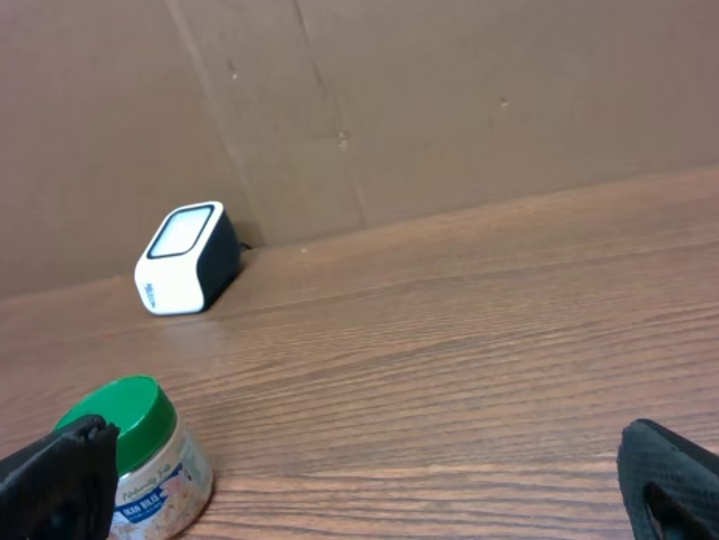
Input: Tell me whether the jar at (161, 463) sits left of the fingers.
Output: yes
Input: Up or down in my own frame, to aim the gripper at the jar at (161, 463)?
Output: down
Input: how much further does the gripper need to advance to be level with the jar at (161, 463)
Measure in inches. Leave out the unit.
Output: 5.6
